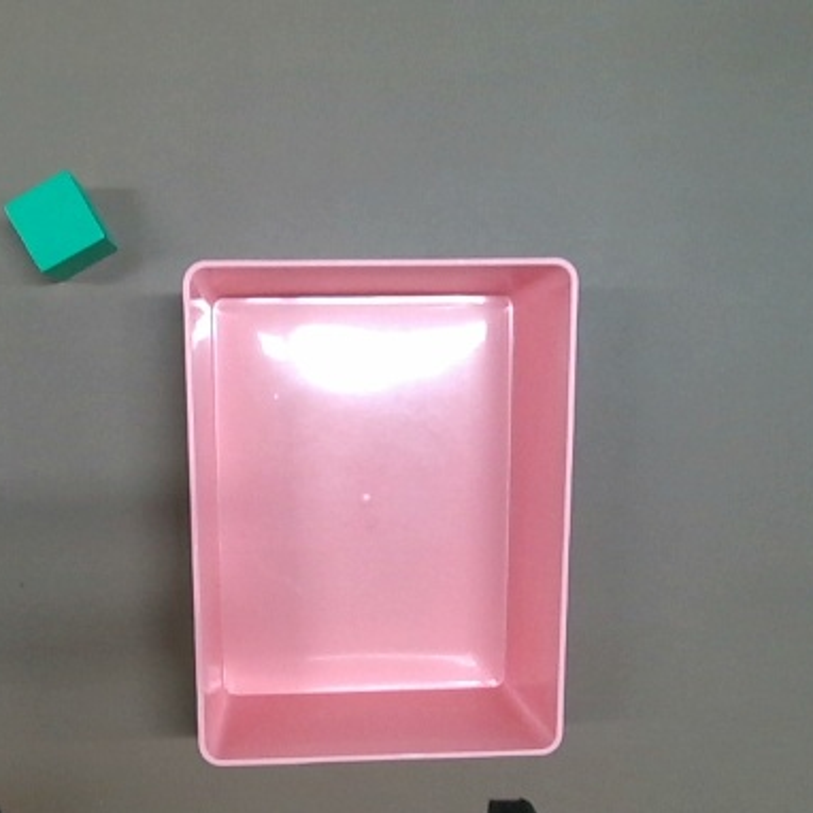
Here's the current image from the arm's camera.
Tell me the width of the green cube located at (62, 233) in the real world. Answer in m. Roughly is fine.
Answer: 0.05
what is distance of the green cube located at (62, 233) to the camera
Answer in m. Roughly is fine.
Answer: 0.53
In the actual world, the green cube located at (62, 233) is how far from the pink tray located at (384, 405) (m)? Roughly is fine.
Answer: 0.25
